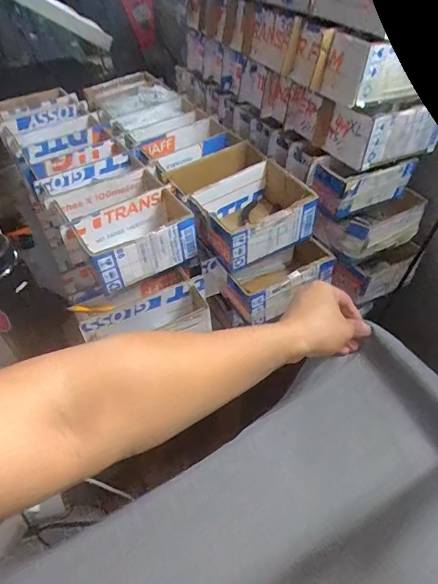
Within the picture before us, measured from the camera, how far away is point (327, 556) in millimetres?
364

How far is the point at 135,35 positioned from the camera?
1354mm

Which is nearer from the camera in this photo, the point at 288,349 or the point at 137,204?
the point at 288,349

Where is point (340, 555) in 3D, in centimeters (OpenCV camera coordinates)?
(10.9, 23.6, 36.3)

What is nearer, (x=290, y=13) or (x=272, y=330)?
(x=272, y=330)

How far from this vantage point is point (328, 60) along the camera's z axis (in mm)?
537

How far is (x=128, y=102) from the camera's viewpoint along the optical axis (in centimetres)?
81.5

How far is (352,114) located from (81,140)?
50.8cm

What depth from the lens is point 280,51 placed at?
0.62 m

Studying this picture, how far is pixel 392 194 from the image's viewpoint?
0.67m

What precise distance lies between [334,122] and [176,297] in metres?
0.34

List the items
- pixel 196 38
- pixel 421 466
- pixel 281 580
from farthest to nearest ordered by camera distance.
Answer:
pixel 196 38 > pixel 421 466 > pixel 281 580

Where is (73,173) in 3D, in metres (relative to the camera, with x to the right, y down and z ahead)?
(-0.241, -0.197, 0.672)

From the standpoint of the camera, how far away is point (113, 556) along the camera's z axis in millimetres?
373

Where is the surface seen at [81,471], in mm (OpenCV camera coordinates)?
(-88, 115, 260)

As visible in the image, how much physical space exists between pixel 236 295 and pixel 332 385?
0.696 ft

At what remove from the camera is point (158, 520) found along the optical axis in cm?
39.2

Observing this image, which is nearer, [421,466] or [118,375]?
[118,375]

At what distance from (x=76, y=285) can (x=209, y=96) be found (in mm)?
507

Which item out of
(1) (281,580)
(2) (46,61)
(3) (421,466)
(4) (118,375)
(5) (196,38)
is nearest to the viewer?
(4) (118,375)

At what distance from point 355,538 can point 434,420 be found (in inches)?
5.72

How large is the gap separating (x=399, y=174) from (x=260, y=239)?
10.31 inches

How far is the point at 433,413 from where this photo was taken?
16.84 inches
